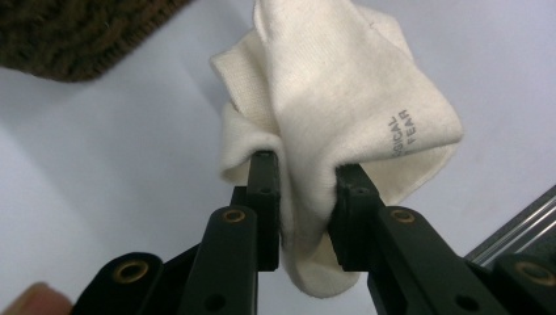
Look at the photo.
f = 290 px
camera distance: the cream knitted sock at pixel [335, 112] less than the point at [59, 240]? Yes
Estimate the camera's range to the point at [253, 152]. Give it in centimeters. ~10.0 centimeters
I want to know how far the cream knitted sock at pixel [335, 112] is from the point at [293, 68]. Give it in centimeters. ~2.1 centimeters
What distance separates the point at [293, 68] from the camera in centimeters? ~9.7 centimeters
